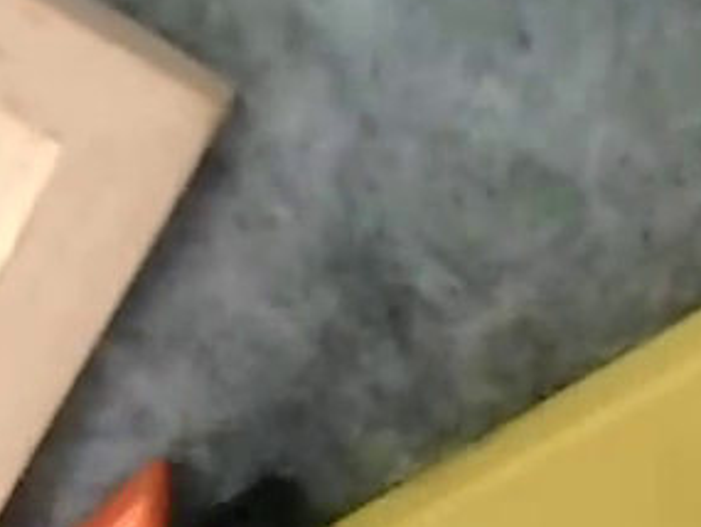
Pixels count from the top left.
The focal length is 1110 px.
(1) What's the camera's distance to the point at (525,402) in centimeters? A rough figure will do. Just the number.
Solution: 11
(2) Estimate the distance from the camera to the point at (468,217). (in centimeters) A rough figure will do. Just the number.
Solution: 11
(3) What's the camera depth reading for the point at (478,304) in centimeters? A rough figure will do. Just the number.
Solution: 11
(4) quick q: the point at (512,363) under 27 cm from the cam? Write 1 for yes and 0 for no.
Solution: 1
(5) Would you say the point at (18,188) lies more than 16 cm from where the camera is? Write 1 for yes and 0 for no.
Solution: 0
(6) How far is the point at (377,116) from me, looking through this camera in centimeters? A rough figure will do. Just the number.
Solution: 10
